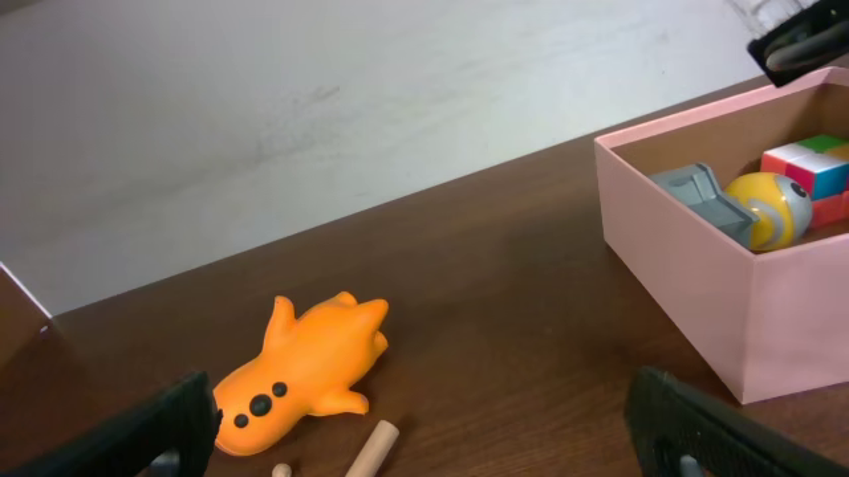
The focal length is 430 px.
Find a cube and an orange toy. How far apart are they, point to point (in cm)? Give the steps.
Cube: pixel (817, 171), depth ~ 31.1 cm
Orange toy: pixel (323, 349), depth ~ 31.0 cm
Gap across the image ~ 38.2 cm
Depth gap = 31.1 - 31.0 = 0.1 cm
Straight-line distance = sqrt(gap across the image**2 + depth gap**2) = sqrt(38.2**2 + 0.1**2) = 38.2 cm
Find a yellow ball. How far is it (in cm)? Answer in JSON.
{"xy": [767, 192], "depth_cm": 30.4}
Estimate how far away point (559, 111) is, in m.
0.608
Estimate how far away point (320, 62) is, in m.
0.541
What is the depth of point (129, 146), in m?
0.559
